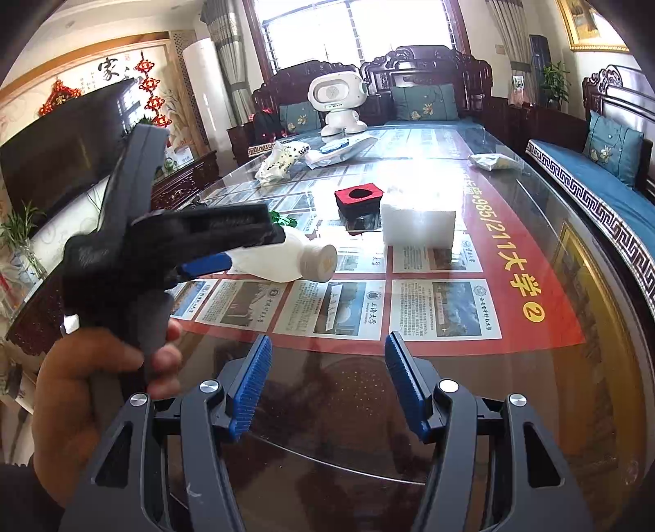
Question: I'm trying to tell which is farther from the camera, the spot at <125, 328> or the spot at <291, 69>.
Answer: The spot at <291, 69>

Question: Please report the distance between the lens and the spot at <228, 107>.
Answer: About 2.030 metres

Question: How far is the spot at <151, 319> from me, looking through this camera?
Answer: About 0.117 metres

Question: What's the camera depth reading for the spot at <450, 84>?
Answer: About 1.373 metres

